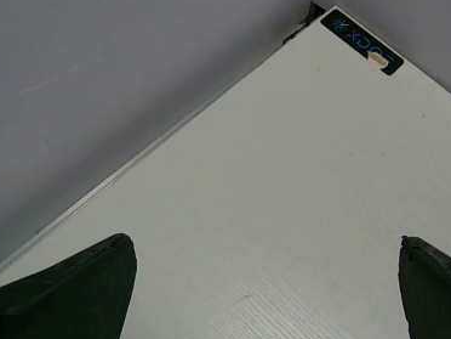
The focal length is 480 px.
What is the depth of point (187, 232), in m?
0.45
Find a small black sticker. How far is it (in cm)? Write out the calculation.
Position in the image: (359, 39)
Endpoints: (329, 14), (397, 69)
Apparent span = √((397 - 329)² + (69 - 14)²) = 87 px
Actual span ≈ 10.9 cm
Depth = focal length × actual span / apparent span = 480 × 10.9 / 87 = 60.1 cm
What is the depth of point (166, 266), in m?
0.43
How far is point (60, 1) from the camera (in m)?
0.32
